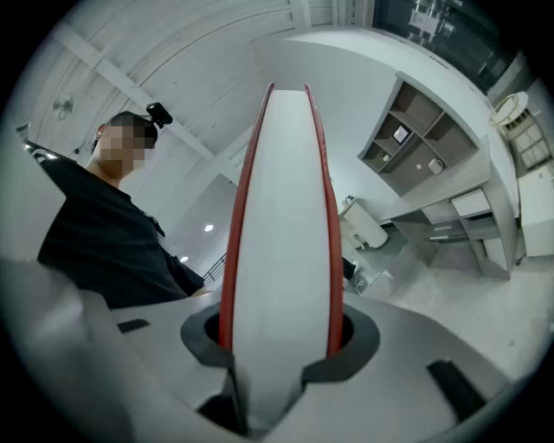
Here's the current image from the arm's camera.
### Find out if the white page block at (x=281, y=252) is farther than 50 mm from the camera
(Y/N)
Y.

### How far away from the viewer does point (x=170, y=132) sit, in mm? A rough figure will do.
1080 mm.

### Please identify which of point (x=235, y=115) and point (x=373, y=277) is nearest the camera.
Point (x=373, y=277).

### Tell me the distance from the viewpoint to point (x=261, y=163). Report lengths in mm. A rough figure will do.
75 mm.

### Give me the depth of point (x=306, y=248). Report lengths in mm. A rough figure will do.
64 mm.

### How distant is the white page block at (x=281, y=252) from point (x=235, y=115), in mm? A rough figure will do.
2164 mm.

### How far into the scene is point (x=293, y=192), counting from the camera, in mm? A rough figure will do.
71 mm.

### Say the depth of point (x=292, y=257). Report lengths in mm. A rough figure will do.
62 mm.

